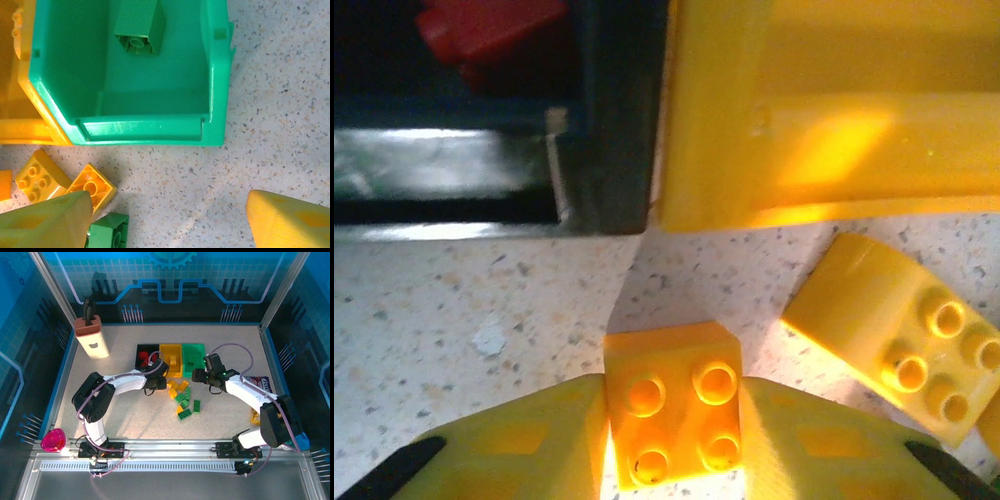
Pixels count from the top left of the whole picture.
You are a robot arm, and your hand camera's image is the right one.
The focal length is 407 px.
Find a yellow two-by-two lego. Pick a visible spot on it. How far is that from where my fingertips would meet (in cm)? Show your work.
Where the fingertips would meet: pixel (671, 398), depth ~ 9.3 cm
Yellow two-by-two lego: pixel (667, 365), depth ~ 9.0 cm
Ahead = object depth - fingertip depth = 9.0 - 9.3 = -0.3 cm
Right of the fingertips ~ -0.1 cm
Down from the fingertips ~ -0.9 cm
Straight-line distance = sqrt(ahead**2 + right**2 + down**2) = sqrt((-0.3)**2 + (-0.1)**2 + (-0.9)**2) = 1.0 cm
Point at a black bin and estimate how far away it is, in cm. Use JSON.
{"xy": [606, 126], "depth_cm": 5.4}
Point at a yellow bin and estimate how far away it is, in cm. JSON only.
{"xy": [824, 114], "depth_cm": 6.3}
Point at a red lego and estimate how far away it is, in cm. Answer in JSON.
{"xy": [491, 26], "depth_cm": 6.5}
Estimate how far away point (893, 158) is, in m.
0.071
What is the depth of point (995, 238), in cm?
12.4
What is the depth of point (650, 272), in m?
0.108
